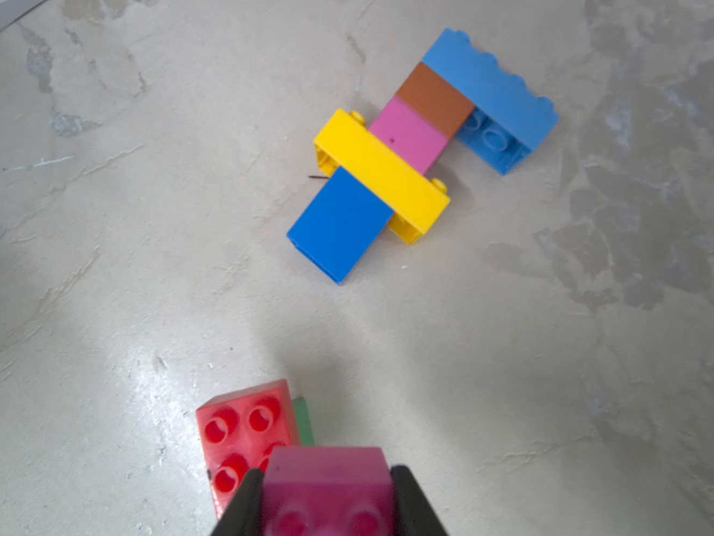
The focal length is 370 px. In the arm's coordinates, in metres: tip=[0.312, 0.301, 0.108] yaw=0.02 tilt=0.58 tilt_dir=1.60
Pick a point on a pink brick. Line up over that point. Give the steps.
Pink brick: pixel (326, 486)
Going straight down, the gripper lands at: (331, 494)
Gap right in the picture ~ -0.001 m
Gap up in the picture ~ 0.009 m
Picture right, in the arm's axes = (cos(yaw), sin(yaw)) = (cos(0.02), sin(0.02)) = (1.000, 0.020)
Picture up, in the arm's axes = (-sin(yaw), cos(yaw)) = (-0.020, 1.000)
Move = gap right * picture right + gap up * picture up = -0.001 * (1.000, 0.020) + 0.009 * (-0.020, 1.000) = (-0.001, 0.009) m
New position = tip + move = (0.312, 0.301) + (-0.001, 0.009) = (0.311, 0.310) m
Length of the move = sqrt((-0.001)**2 + 0.009**2) = 0.009 m
Already lined up (within 0.02 m)? 0.009 < 0.02, so yes
